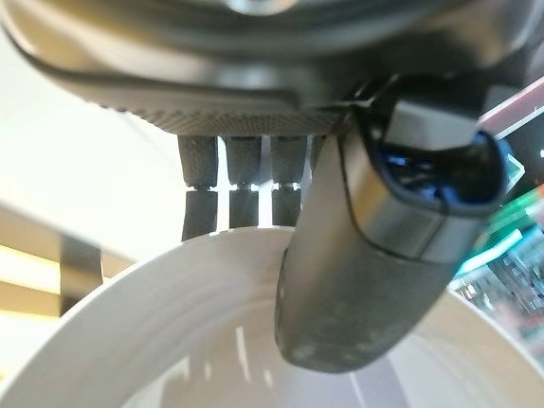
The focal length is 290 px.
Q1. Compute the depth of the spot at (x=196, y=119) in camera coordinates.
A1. About 75 millimeters

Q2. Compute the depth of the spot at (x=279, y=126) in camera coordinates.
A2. About 74 millimeters

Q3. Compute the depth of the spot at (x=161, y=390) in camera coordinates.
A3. About 103 millimeters

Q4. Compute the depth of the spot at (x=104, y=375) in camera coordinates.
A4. About 91 millimeters

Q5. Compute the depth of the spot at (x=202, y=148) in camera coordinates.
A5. About 110 millimeters

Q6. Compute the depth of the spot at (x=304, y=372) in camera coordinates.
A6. About 107 millimeters

